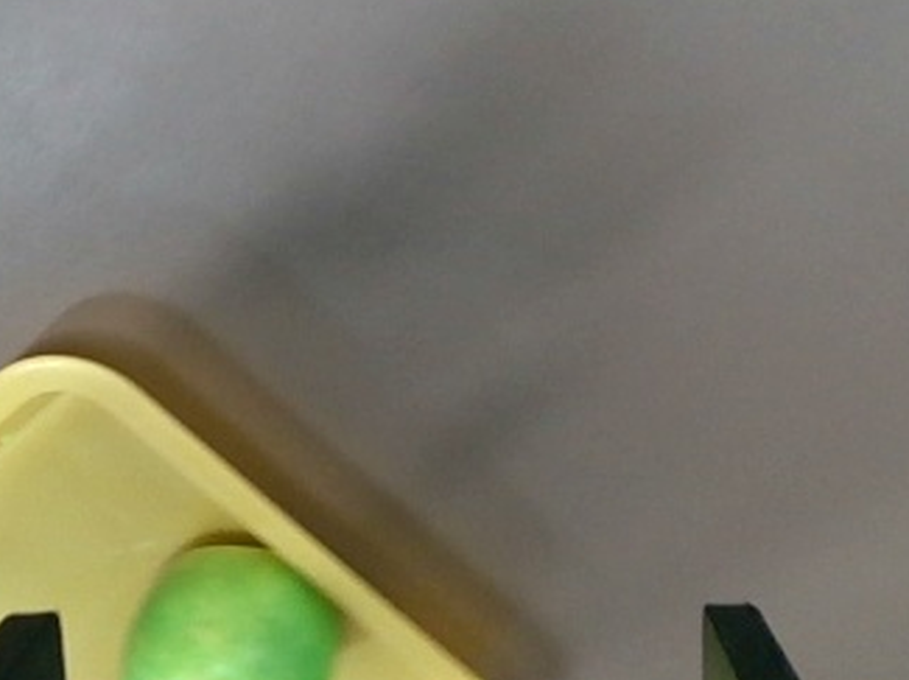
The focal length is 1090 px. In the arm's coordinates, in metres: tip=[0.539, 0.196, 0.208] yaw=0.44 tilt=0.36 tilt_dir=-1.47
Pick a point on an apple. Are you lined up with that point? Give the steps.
Apple: pixel (230, 656)
Spot straight below the gripper: (495, 140)
Error right in the picture: about -0.089 m
Error up in the picture: about -0.180 m
Picture right, in the arm's axes = (cos(yaw), sin(yaw)) = (cos(0.44), sin(0.44)) = (0.905, 0.426)
Picture up, in the arm's axes = (-sin(yaw), cos(yaw)) = (-0.426, 0.905)
Move = error right * picture right + error up * picture up = -0.089 * (0.905, 0.426) + (-0.180) * (-0.426, 0.905) = (-0.004, -0.201) m
New position = tip + move = (0.539, 0.196) + (-0.004, -0.201) = (0.535, -0.005) m
Length of the move = sqrt((-0.004)^2 + (-0.201)^2) = 0.201 m
Lined up (within 0.02 m)? 0.201 >= 0.02, so no
